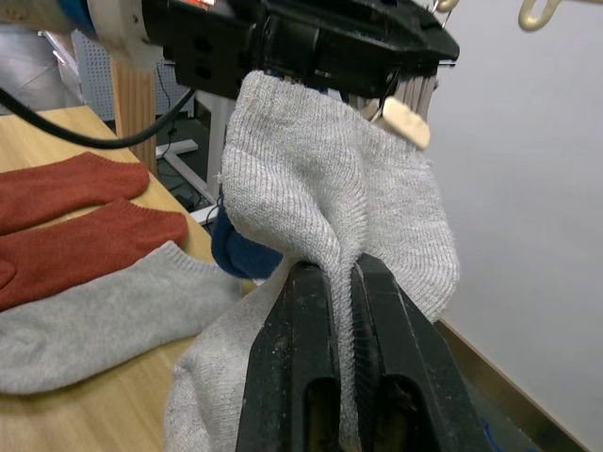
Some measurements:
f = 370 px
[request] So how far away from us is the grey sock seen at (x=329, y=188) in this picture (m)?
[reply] approx. 0.102 meters
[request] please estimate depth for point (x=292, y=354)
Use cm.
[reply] approx. 6.2 centimeters
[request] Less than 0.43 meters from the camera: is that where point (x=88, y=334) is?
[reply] yes
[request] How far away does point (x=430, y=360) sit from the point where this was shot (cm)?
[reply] approx. 6.2 centimeters
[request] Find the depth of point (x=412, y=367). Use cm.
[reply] approx. 6.0 centimeters
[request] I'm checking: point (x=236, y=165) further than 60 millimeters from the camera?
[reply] yes
